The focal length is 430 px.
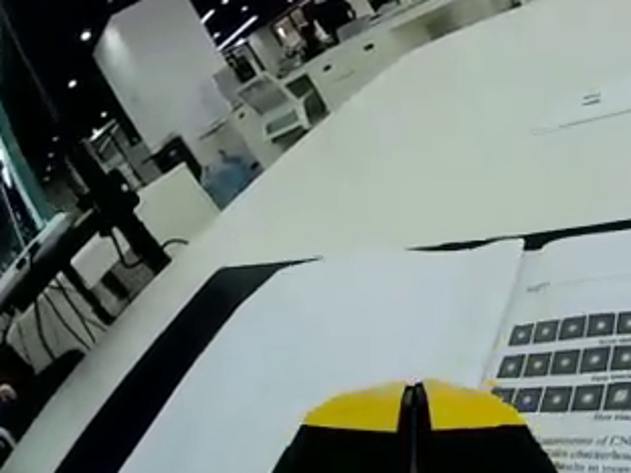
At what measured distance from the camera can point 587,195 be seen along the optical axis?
6.45 inches

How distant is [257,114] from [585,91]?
3214mm

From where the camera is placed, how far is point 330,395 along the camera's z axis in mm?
160

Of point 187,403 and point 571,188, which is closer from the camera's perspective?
point 571,188

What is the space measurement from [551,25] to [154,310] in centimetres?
58.9

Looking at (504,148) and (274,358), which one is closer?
(274,358)

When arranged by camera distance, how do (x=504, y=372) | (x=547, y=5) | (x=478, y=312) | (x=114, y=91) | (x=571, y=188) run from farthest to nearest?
(x=114, y=91) → (x=547, y=5) → (x=571, y=188) → (x=478, y=312) → (x=504, y=372)

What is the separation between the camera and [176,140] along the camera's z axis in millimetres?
4400

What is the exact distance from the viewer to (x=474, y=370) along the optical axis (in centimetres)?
12.3

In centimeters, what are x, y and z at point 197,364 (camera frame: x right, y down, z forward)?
(-7.8, 8.1, 25.7)

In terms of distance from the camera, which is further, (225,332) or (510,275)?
(225,332)

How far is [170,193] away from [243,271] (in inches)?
71.25

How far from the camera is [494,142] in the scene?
266 millimetres

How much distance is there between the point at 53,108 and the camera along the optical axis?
477mm

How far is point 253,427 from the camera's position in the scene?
0.17 metres

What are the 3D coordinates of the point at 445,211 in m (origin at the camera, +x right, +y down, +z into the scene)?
(0.073, -0.014, 0.232)

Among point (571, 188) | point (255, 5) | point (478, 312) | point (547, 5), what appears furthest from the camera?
point (255, 5)

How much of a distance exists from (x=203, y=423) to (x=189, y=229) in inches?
75.42

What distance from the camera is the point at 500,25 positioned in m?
0.63

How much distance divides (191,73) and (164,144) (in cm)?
82.3

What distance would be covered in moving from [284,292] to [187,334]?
0.10 metres

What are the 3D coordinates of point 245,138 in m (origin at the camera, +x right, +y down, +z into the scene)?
(-0.604, -0.807, 3.509)

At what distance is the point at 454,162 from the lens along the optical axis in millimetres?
277
